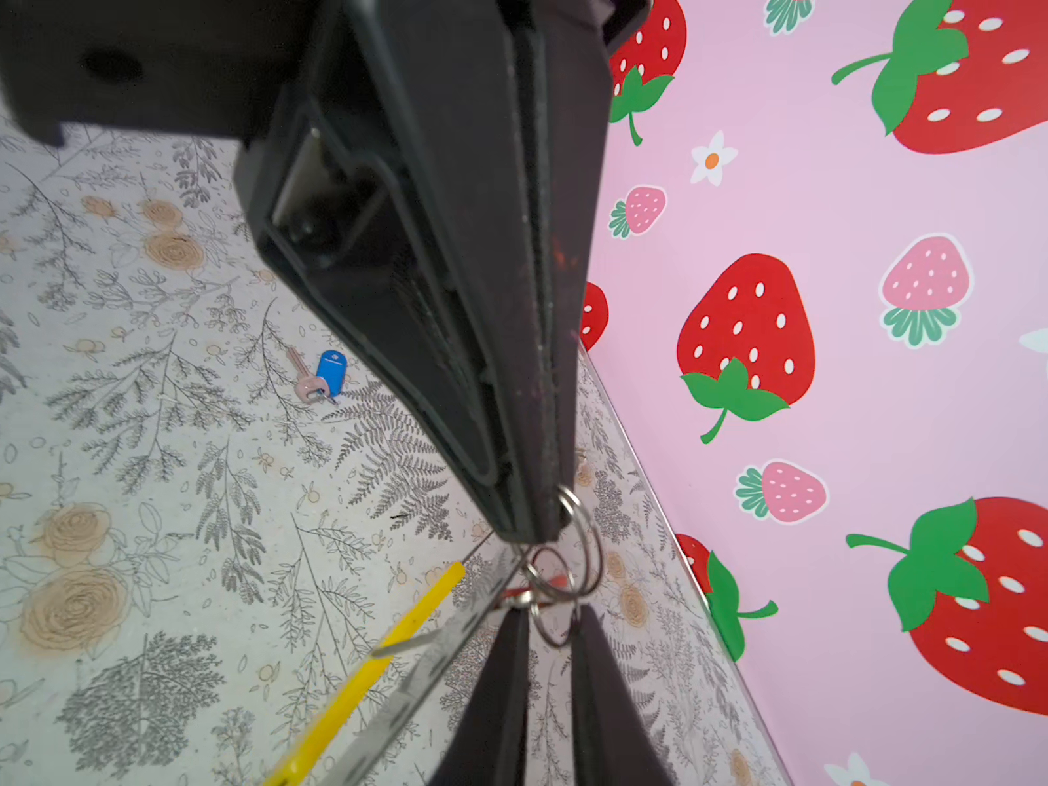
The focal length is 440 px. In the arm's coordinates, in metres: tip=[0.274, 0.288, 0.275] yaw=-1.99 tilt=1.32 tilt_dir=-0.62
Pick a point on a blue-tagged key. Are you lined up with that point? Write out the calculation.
Blue-tagged key: at (331, 369)
Going straight down, the gripper lands at: (252, 769)
Error right in the picture ≈ -0.047 m, after correcting for the viewing angle (in raw pixels, the point is right of the landing spot)
Error up in the picture ≈ 0.258 m
Picture right, in the arm's axes = (cos(yaw), sin(yaw)) = (cos(-1.99), sin(-1.99)) = (-0.407, -0.913)
Picture up, in the arm's axes = (-sin(yaw), cos(yaw)) = (0.913, -0.407)
Move = error right × picture right + error up × picture up = -0.047 × (-0.407, -0.913) + 0.258 × (0.913, -0.407) = (0.255, -0.062) m
Target = tip + move = (0.274, 0.288) + (0.255, -0.062) = (0.529, 0.226) m
Length of the move = √(0.255² + (-0.062)²) = 0.262 m
Lined up (within 0.02 m)? 0.262 ≥ 0.02, so no
